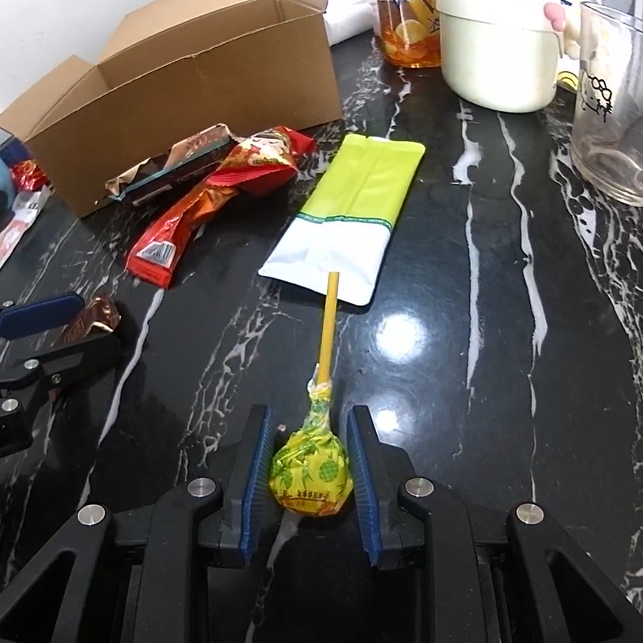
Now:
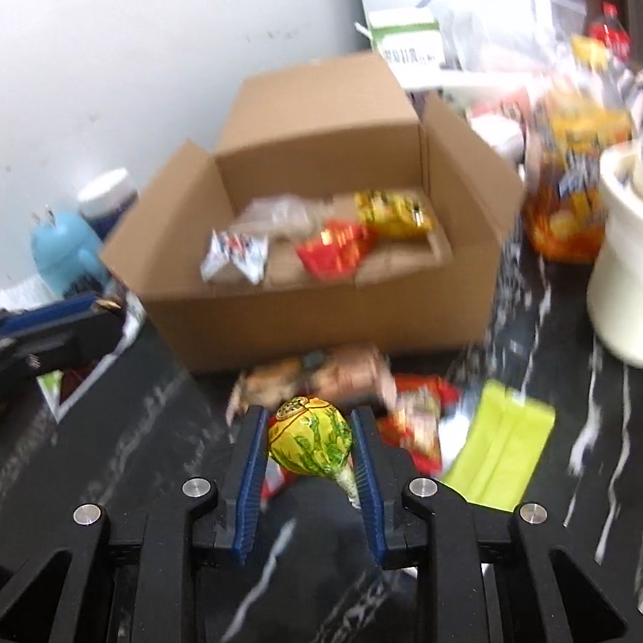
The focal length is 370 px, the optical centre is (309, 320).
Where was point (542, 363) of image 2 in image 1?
[405, 122]
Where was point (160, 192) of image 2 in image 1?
[47, 85]
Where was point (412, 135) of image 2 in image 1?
[268, 5]
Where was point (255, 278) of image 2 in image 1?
hidden
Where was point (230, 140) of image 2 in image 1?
[110, 51]
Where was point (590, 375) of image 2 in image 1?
[460, 123]
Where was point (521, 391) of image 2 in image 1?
[385, 137]
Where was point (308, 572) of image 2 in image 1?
[180, 326]
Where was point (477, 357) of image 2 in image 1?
[337, 128]
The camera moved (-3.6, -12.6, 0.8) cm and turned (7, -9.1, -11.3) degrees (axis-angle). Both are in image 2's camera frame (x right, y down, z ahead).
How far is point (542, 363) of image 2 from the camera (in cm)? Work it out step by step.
Same point in image 1: (405, 122)
Lens distortion: too large to triangulate
Estimated depth ≈ 22.4 cm
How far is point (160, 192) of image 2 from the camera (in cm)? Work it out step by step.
Same point in image 1: (47, 85)
Lens distortion: too large to triangulate
Estimated depth ≈ 28.9 cm
